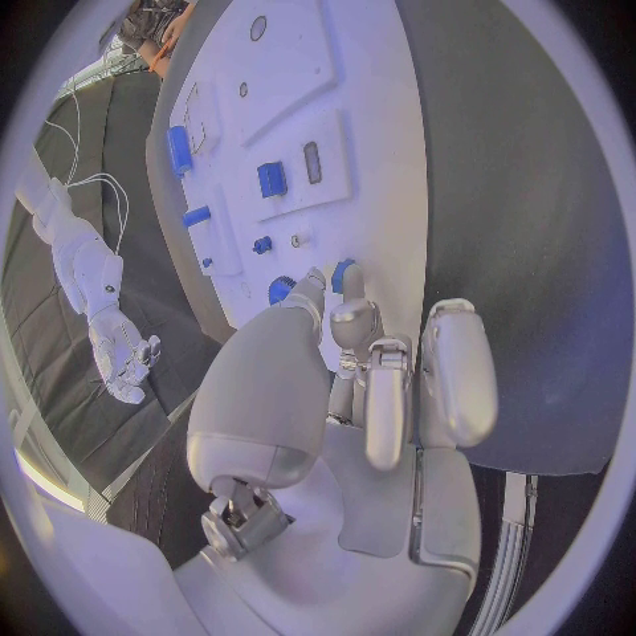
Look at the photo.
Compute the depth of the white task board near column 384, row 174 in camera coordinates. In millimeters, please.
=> The white task board near column 384, row 174 has a depth from the camera of 99mm.
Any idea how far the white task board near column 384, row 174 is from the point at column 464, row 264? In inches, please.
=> The Euclidean distance from the white task board near column 384, row 174 to the point at column 464, row 264 measures 2.8in.
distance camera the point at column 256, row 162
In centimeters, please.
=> From where the picture was taken, the point at column 256, row 162 is about 14.4cm away.
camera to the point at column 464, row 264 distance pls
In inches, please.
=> The point at column 464, row 264 lies at roughly 3.9in from the camera.
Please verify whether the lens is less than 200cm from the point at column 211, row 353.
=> Yes.
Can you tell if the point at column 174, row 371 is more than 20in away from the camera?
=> Yes.
